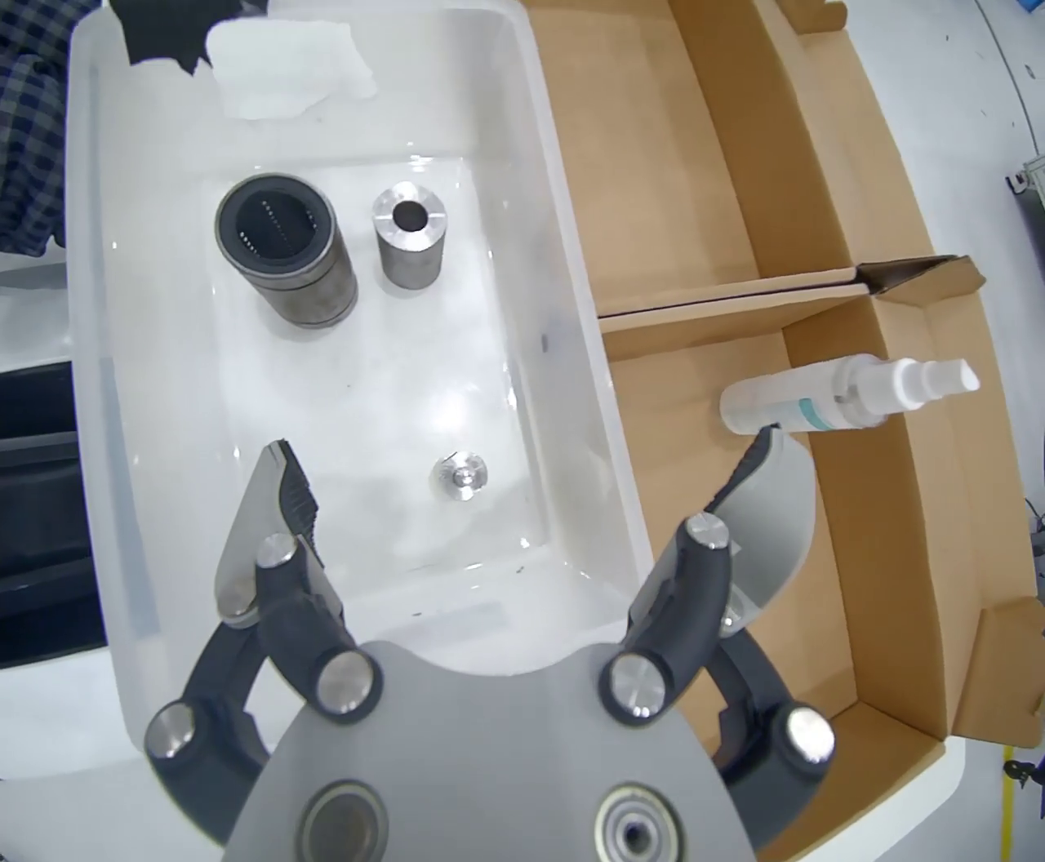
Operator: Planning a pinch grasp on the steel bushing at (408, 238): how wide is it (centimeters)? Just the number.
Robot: 3.4
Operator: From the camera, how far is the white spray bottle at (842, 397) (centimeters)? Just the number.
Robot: 19.5
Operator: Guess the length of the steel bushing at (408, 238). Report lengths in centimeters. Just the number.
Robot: 5.9
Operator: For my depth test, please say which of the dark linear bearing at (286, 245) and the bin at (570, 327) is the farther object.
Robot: dark linear bearing
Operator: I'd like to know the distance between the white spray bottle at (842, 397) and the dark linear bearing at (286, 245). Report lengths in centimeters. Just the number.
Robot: 30.6
